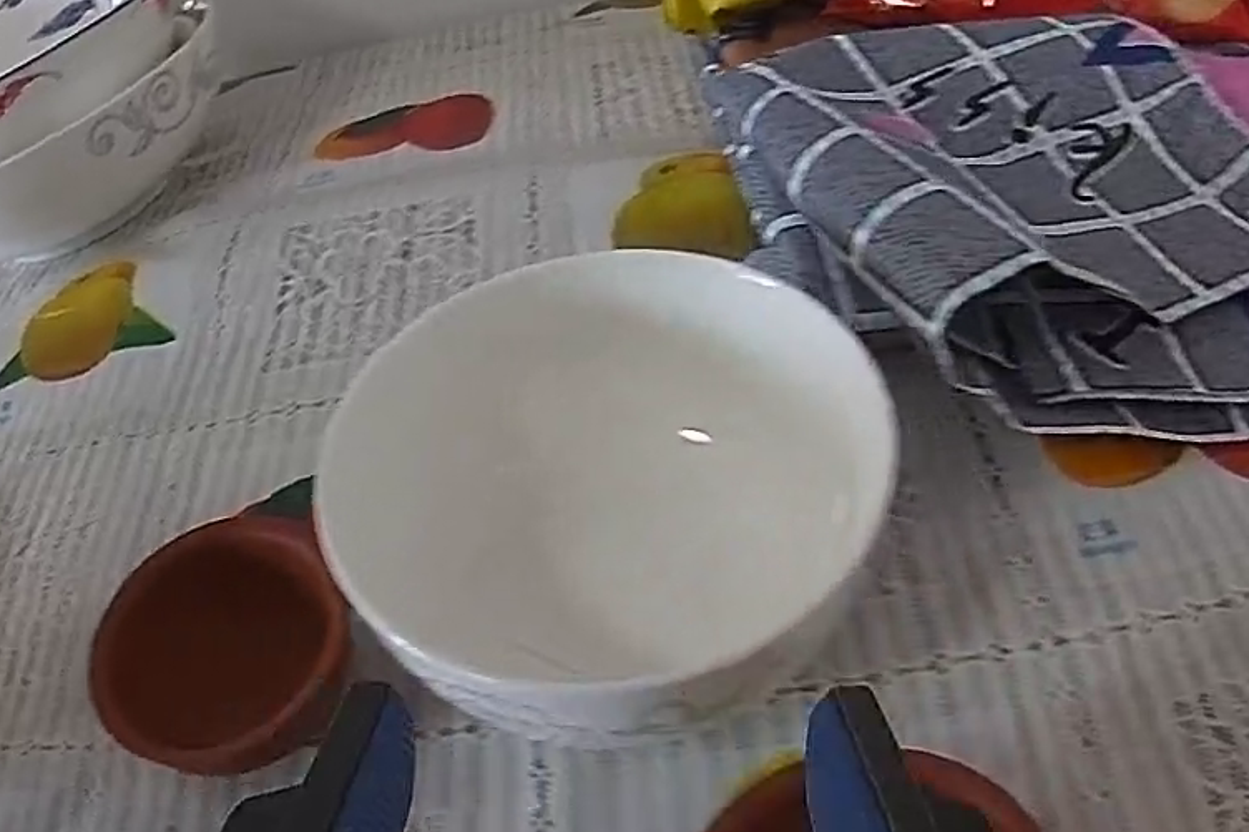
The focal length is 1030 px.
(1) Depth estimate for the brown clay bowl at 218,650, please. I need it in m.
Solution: About 0.244 m
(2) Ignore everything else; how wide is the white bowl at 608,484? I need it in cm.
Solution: About 12.0 cm
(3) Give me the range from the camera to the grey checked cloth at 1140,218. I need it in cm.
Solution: About 28.8 cm
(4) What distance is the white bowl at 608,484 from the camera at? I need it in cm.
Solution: About 25.9 cm
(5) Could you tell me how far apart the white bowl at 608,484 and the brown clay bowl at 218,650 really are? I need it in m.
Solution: About 0.109 m
